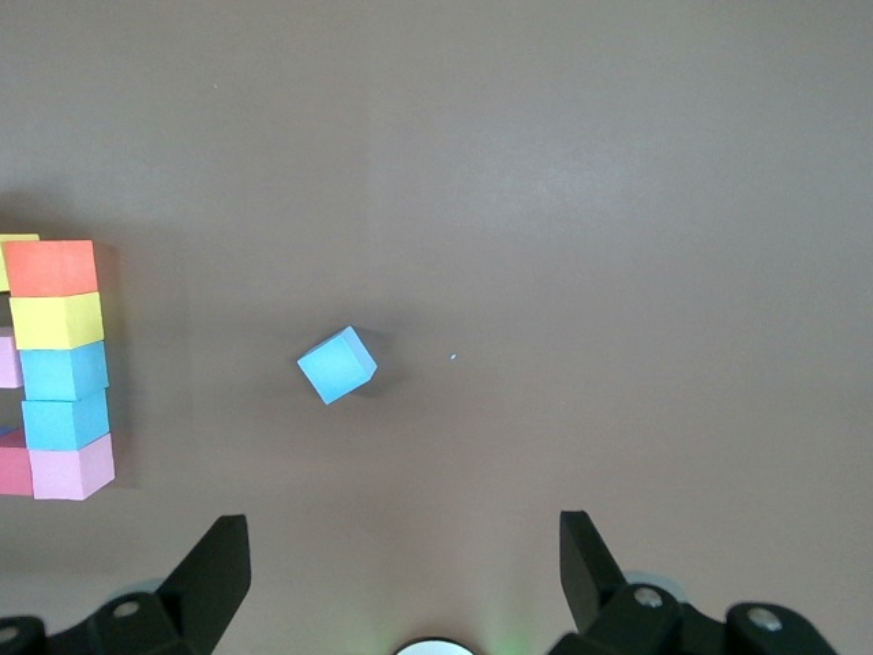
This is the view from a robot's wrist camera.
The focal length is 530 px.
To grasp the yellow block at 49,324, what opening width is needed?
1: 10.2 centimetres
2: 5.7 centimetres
2

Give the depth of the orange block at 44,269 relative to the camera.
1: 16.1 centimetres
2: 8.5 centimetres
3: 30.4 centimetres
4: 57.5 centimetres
4

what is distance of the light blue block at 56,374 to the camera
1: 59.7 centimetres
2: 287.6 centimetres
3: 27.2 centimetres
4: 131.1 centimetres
1

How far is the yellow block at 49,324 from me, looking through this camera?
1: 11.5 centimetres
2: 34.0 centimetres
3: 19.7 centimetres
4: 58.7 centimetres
4

